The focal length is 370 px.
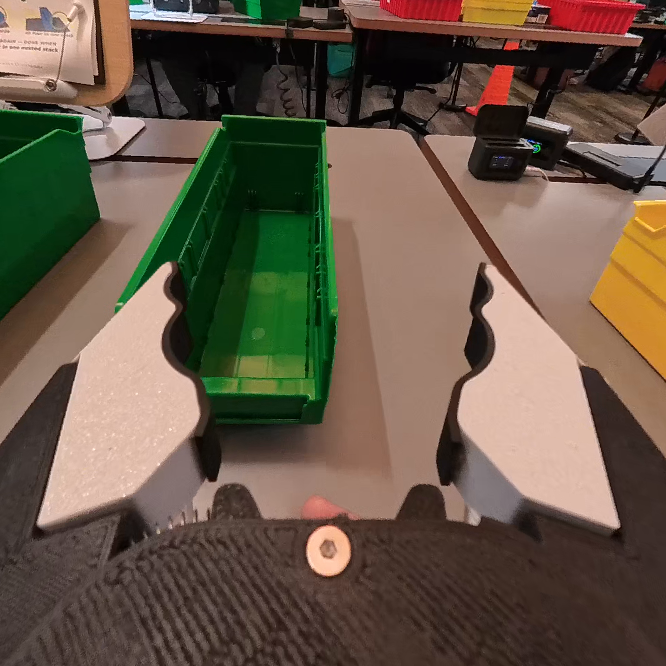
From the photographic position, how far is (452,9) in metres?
1.375

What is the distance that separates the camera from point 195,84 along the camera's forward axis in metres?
1.721

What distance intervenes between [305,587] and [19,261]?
1.186 ft

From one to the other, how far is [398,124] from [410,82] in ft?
1.250

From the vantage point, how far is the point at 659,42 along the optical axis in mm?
3544

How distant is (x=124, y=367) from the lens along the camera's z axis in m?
0.083

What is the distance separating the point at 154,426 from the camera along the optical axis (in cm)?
7.2

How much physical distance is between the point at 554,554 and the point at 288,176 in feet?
1.323

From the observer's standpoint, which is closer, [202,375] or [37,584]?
[37,584]

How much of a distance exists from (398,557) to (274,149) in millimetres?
397

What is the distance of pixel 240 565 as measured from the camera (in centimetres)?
5.2

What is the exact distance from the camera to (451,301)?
347 millimetres

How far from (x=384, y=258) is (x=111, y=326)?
318mm

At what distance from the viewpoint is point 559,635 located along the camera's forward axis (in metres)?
0.048

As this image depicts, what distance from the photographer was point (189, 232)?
0.827 feet

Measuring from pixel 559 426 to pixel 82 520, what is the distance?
8.3cm

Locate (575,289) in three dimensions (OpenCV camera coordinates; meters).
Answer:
(0.245, -0.047, 0.379)

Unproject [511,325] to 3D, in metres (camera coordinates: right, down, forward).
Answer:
(0.046, -0.003, 0.097)

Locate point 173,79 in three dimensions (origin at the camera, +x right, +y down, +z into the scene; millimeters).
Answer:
(-780, -1245, 1677)

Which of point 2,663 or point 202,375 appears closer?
point 2,663
